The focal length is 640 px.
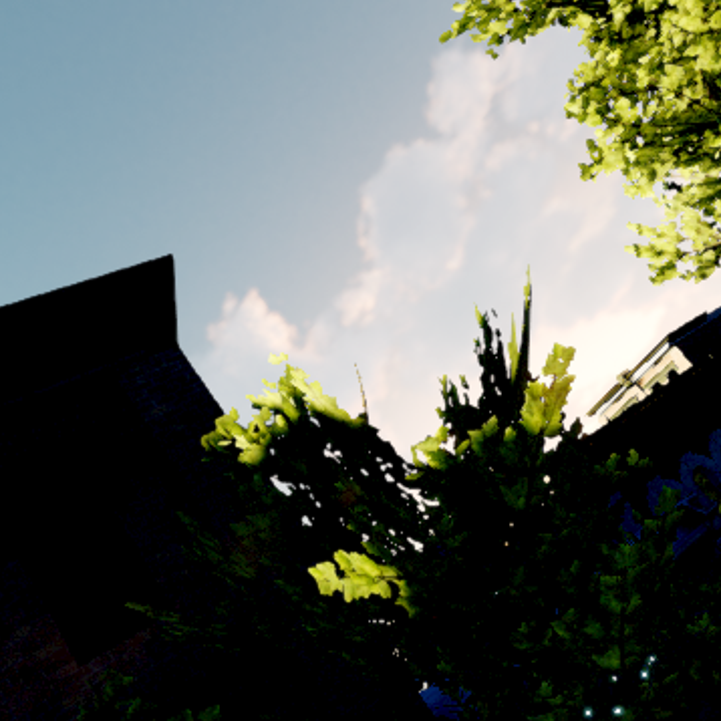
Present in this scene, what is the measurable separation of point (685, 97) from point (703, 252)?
5324mm

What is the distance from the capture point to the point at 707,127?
935cm

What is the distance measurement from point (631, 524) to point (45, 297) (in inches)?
346

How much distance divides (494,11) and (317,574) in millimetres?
10854

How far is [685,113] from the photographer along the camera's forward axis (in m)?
9.03

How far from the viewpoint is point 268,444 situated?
3.87 metres

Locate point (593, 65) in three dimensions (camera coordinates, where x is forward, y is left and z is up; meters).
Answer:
(10.32, -3.53, 4.29)

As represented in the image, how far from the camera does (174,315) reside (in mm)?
9298

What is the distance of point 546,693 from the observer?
298 centimetres

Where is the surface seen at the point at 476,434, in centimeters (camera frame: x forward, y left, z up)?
(269, -50, -33)

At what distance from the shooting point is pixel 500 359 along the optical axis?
539 cm

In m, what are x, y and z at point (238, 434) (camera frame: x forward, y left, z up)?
(3.77, 0.70, -0.46)

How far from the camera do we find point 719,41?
9.36 metres

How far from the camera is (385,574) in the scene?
2561 mm

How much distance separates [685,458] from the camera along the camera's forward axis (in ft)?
36.1
